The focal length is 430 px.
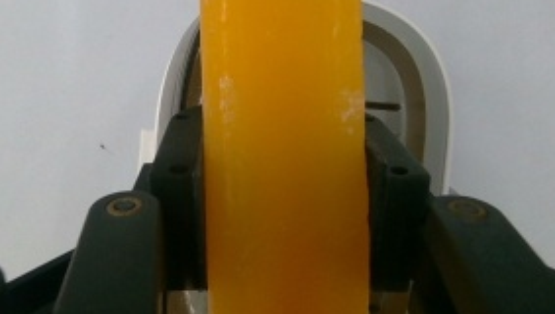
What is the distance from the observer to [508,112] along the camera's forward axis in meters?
0.18

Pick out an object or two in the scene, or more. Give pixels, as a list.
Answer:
- slab (283, 114)
- dish (418, 83)

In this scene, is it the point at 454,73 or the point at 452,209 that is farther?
the point at 454,73

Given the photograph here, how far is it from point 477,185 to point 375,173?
0.356 feet

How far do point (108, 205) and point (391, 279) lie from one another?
5.7 centimetres

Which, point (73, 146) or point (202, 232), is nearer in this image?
point (202, 232)

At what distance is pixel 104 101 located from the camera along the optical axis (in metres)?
0.17

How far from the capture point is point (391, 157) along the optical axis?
3.46 inches

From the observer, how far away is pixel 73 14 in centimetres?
17.5

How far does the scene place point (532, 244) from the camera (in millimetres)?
177

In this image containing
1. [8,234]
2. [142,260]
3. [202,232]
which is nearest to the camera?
[142,260]

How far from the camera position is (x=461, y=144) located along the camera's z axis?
0.18 metres

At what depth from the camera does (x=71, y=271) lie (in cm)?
6.0

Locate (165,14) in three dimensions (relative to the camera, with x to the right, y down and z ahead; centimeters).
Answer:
(-4.7, -6.0, 17.5)

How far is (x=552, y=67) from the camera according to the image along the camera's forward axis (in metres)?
0.18

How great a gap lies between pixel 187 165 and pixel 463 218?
5.2cm

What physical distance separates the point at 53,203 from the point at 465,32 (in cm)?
18.4

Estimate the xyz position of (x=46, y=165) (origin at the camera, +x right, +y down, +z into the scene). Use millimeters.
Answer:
(-99, 4, 174)
